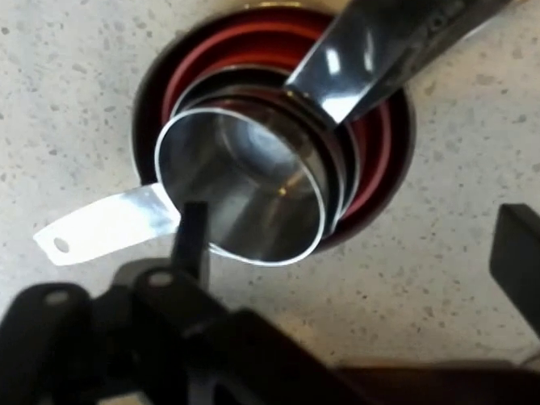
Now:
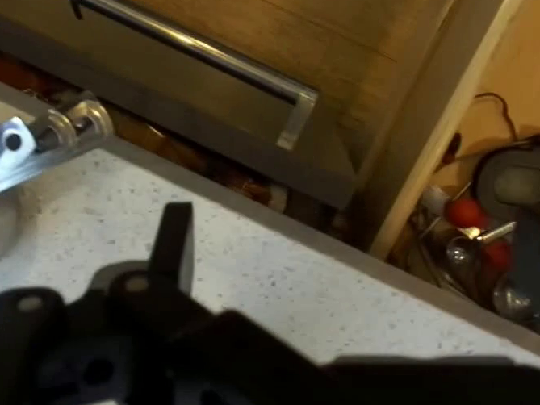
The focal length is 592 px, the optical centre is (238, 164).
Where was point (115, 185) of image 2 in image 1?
[527, 31]
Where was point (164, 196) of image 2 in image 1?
out of view
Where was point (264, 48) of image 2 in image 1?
out of view
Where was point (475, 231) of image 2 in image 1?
out of view
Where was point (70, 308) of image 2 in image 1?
on the gripper
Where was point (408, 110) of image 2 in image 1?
out of view
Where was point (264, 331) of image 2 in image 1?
on the gripper
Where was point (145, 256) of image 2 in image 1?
out of view
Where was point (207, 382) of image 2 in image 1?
on the gripper
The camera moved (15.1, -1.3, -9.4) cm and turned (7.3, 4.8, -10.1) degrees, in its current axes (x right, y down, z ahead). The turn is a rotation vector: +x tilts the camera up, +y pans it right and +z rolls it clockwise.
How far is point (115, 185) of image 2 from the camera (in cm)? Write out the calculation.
Same point in image 1: (527, 31)
Lens distortion: small
Corrected for the turn = (527, 31) rotated by (-7.3, -4.8, 10.1) degrees = (476, 157)
Parallax in x = 476 − 115 = 361 px
Pixels from centre = 476 − 238 = 238 px
Depth = (focal length × move right − pixels from centre × move ahead) / parallax = (592 × 15.1 − 238 × (-9.4)) / 361 = (8939.2 − (-2237.2)) / 361 = 11176.4 / 361 = 31.0 cm
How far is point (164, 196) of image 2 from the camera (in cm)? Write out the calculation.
Same point in image 1: out of view, so can't triangulate
Depth by eye ≈ 30.8 cm
